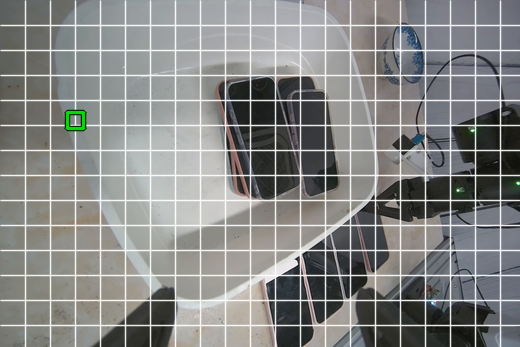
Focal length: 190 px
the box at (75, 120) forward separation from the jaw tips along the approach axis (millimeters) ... 85
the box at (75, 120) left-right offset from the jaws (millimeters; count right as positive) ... -136
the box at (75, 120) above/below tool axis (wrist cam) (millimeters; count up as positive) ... 61
